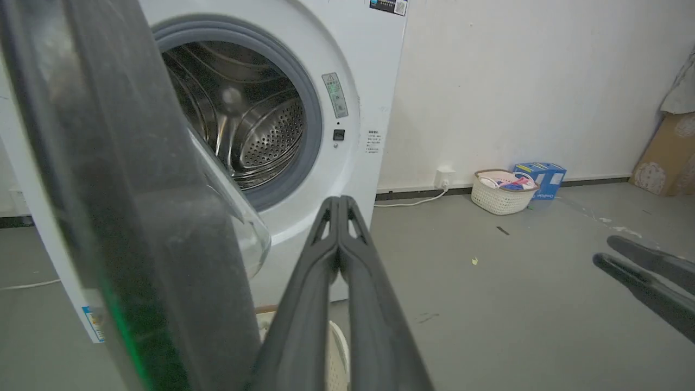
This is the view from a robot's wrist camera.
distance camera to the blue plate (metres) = no blue plate in view
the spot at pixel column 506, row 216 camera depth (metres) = 1.288
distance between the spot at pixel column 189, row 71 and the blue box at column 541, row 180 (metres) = 1.683
